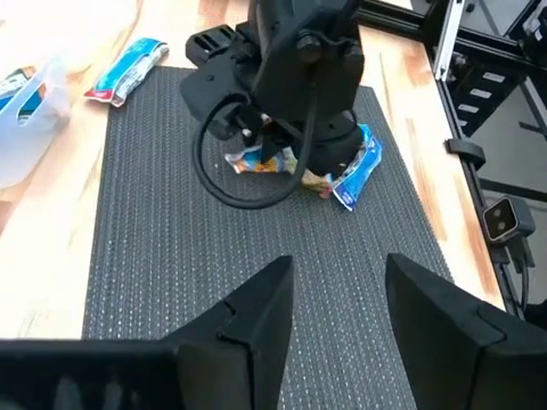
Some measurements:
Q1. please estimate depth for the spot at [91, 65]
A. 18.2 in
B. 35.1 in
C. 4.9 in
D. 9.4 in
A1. A

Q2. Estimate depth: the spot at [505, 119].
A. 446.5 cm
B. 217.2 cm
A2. B

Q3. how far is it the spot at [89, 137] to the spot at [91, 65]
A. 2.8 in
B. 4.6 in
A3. B

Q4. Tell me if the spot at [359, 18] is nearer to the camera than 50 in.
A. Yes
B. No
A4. A

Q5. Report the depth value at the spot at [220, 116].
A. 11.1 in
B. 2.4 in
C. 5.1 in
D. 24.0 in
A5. A

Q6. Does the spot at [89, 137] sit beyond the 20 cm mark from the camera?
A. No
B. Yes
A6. B

